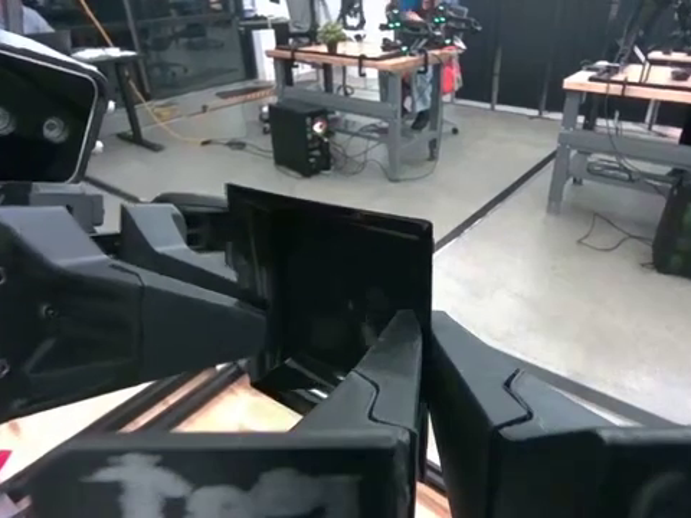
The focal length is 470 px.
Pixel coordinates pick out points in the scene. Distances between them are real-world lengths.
Quick check: how far is the spot at pixel (550,288) from the spot at pixel (160,335)?
Answer: Straight line: 2.38 m.
Compute the depth of the spot at pixel (160,335) in camera coordinates.
Answer: I'd say 0.13 m.
Depth reading at the spot at pixel (138,158)?
Answer: About 4.14 m from the camera.
How much farther from the viewer is the spot at pixel (480,45) than the spot at pixel (550,288)?
Answer: Close to 2.58 m.
How far away from the viewer does the spot at pixel (389,202) sit?
Answer: Close to 3.19 m.
Tell me: the spot at pixel (164,397) or the spot at pixel (390,146), which is nearer the camera?
Answer: Looks like the spot at pixel (164,397).
how far apart the spot at pixel (138,158) and the spot at pixel (390,146)
Answer: That's roughly 2.20 m.
